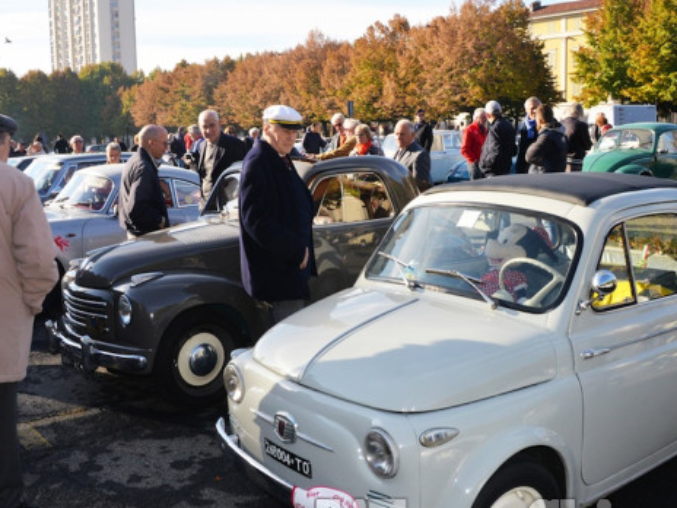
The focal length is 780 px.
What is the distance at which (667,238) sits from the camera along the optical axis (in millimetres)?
4284

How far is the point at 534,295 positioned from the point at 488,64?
5296 centimetres

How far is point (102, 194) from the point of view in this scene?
908 cm

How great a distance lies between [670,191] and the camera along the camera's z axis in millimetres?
4380

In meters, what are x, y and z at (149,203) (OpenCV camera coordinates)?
(-1.73, -0.46, 7.14)

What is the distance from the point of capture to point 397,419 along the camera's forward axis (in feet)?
10.2

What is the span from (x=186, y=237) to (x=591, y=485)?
3825 millimetres

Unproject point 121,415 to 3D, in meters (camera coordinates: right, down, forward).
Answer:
(-1.61, 1.20, 5.77)

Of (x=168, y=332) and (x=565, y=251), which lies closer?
(x=565, y=251)

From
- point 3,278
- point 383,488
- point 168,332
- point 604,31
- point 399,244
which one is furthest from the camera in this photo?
point 604,31

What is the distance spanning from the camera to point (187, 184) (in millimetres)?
9553

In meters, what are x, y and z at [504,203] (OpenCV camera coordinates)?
(0.89, -0.27, 4.18)

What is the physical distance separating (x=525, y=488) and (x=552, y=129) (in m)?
7.53

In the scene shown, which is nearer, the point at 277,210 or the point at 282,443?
the point at 282,443

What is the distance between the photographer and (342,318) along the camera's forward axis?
4021 millimetres

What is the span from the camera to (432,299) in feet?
13.4

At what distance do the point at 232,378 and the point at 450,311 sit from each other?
117 centimetres

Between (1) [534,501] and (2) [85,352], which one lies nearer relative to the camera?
(1) [534,501]

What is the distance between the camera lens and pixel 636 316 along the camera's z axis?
3897 mm

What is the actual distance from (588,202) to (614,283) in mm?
495

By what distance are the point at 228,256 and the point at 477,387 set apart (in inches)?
130

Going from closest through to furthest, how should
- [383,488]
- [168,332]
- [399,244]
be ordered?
[383,488], [399,244], [168,332]

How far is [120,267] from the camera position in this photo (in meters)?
5.95
